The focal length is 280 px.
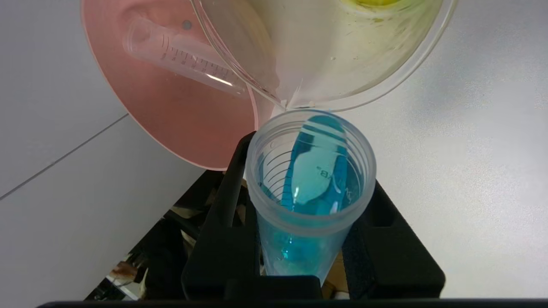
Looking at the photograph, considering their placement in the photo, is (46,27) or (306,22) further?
(46,27)

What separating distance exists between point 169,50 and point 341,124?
17.1 centimetres

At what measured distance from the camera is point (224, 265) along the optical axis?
6.8 cm

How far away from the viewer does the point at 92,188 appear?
398 mm

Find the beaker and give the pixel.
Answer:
[342, 51]

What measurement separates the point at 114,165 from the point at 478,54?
44.8 centimetres

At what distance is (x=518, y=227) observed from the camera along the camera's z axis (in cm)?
21.2

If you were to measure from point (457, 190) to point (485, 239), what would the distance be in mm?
58

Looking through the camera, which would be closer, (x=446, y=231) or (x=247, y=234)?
(x=247, y=234)

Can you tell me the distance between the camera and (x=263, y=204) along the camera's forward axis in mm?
80

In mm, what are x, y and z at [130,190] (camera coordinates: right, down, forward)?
(-254, 69, 498)

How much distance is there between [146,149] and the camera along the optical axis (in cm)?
46.8

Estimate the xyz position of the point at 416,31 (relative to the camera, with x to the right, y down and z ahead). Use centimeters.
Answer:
(8.7, -7.2, 16.4)

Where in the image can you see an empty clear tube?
(184, 59)

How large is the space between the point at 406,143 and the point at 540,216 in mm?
103

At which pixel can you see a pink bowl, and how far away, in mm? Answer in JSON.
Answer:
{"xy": [180, 111], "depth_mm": 256}

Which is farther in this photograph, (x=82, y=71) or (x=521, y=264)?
(x=82, y=71)

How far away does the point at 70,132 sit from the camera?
0.312 m

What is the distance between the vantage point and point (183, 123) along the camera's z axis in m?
0.254

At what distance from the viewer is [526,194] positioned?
0.633 feet
